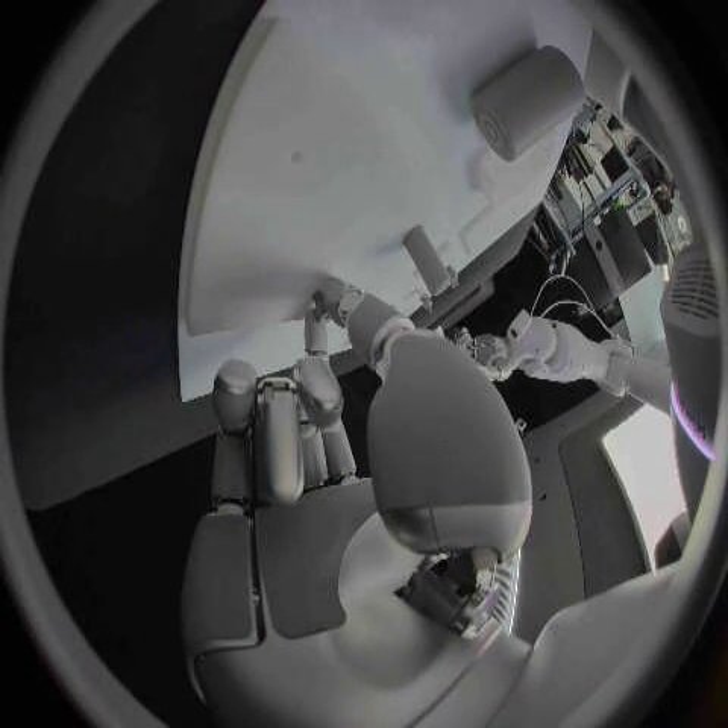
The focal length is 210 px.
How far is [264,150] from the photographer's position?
0.045 meters

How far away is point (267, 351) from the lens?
0.177 metres

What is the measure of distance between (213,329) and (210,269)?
0.037m

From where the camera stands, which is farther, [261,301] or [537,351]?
[537,351]

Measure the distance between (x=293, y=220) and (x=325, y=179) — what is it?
19 millimetres

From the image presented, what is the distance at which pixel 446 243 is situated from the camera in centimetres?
19.7

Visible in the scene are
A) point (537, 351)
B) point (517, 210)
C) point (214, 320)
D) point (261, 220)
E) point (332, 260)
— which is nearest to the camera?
point (261, 220)

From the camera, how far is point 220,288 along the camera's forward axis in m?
0.077

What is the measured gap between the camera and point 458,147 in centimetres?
8.3

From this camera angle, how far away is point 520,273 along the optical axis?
2332mm

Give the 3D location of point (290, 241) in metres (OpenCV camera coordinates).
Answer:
(-0.031, -0.044, 0.084)

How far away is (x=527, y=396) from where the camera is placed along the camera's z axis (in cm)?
261.1

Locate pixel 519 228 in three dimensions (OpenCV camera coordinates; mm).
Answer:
(329, -220, 306)

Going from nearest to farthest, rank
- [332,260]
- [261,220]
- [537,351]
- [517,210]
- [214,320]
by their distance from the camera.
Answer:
[261,220], [214,320], [332,260], [517,210], [537,351]

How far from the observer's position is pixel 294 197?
0.217ft

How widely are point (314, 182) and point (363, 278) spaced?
0.321ft

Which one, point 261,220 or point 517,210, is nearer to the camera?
point 261,220

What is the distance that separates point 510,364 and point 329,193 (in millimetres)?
456

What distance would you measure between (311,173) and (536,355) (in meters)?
0.491

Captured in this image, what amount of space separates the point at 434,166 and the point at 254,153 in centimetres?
9.6

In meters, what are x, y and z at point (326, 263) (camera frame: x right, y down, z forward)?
(-0.019, -0.048, 0.116)

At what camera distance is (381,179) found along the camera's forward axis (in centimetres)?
8.3

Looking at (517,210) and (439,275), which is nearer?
(439,275)
